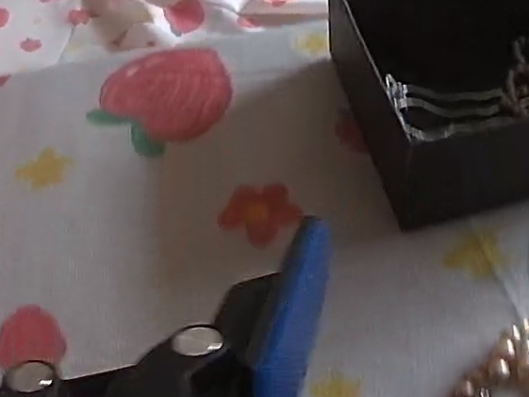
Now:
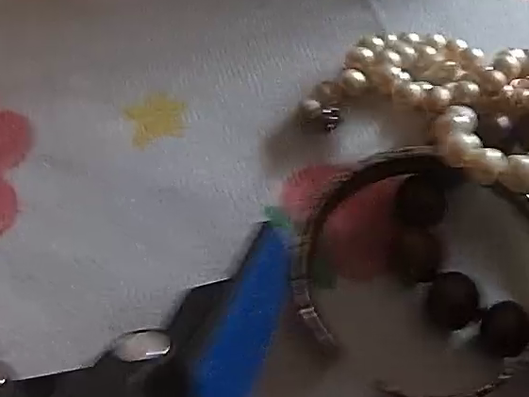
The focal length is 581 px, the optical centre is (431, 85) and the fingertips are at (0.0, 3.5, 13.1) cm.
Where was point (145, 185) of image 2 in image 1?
out of view
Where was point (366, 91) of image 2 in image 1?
[510, 378]
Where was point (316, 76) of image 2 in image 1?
[467, 360]
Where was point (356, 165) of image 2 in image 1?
out of view
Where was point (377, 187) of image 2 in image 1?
out of view
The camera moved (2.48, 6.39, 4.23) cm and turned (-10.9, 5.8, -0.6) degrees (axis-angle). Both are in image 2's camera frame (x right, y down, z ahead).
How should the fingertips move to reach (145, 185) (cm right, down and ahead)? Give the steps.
Same point in image 1: out of view, so can't triangulate
Estimated depth ≈ 13.8 cm
Right of the camera ≈ -7.5 cm
Down from the camera ≈ 2.6 cm
From the fingertips = (right, down, depth) - fingertips = (-7.5, 2.6, 13.8) - (0.0, 3.5, 13.1) = (-7.5, -0.9, 0.7) cm
Between the fingers? no
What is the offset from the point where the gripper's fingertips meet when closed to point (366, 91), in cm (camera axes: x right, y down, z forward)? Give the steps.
Same point in image 1: (510, 378)
Lens distortion: too large to triangulate
Estimated depth ≈ 15.9 cm
Right of the camera = (x - centre x) × depth / focal length = (366 - 431) × 15.9 / 581 = -1.8 cm
Down from the camera = (y - centre y) × depth / focal length = (91 - 85) × 15.9 / 581 = 0.2 cm
From the fingertips = (right, down, depth) - fingertips = (-1.8, 0.2, 15.9) - (0.0, 3.5, 13.1) = (-1.8, -3.3, 2.8) cm
Between the fingers? no
